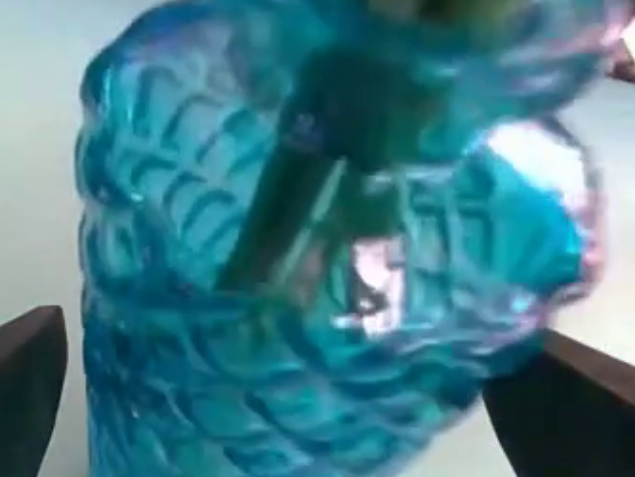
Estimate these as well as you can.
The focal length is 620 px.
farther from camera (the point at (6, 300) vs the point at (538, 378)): The point at (6, 300).
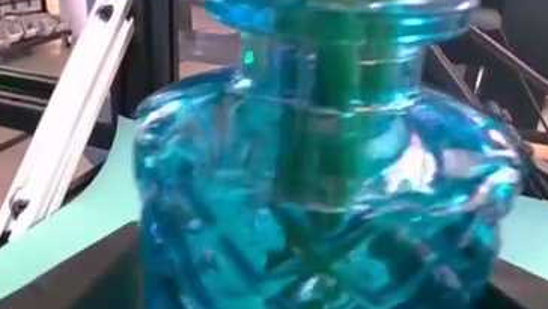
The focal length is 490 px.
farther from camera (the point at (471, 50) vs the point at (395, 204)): The point at (471, 50).
